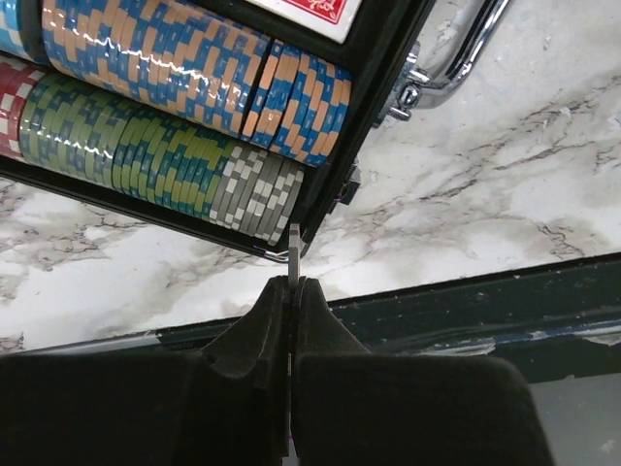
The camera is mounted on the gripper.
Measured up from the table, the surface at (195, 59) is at 4.6 cm.
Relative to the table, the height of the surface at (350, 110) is 4.3 cm.
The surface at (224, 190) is 4.7 cm above the table.
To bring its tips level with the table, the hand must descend 7.3 cm.
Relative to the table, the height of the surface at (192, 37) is 4.3 cm.
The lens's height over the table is 18.1 cm.
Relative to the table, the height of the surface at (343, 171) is 3.7 cm.
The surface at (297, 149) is 4.6 cm above the table.
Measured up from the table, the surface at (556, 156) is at 0.0 cm.
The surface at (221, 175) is 4.5 cm above the table.
